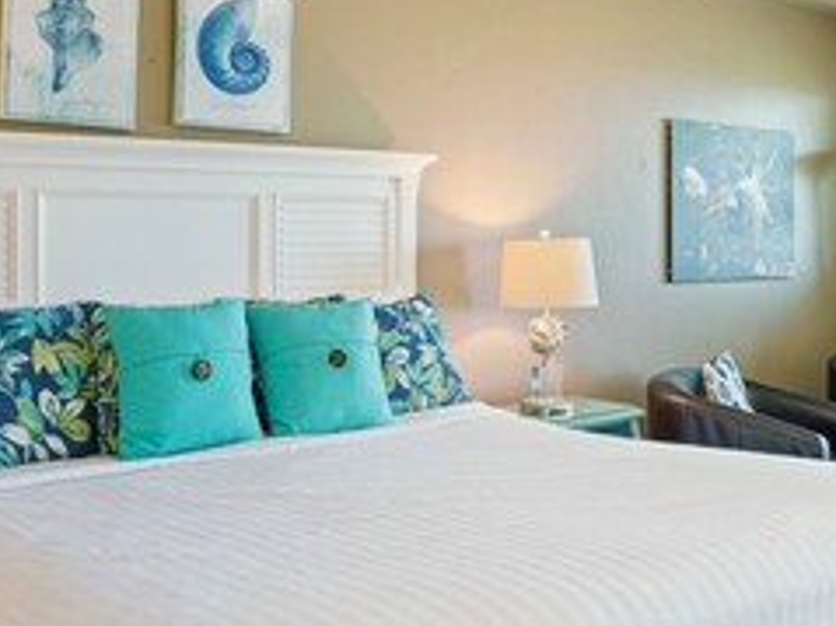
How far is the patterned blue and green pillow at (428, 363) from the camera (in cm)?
326.0
